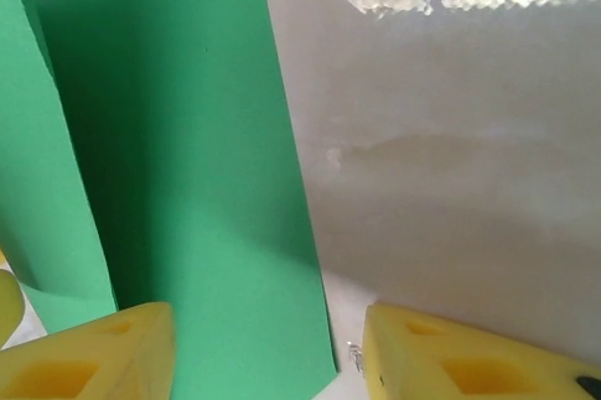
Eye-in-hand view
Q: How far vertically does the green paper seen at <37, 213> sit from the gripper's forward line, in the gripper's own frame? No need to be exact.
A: Up by 7 mm
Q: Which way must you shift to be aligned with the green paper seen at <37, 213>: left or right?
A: Left
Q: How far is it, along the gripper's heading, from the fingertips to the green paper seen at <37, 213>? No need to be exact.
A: 27 mm
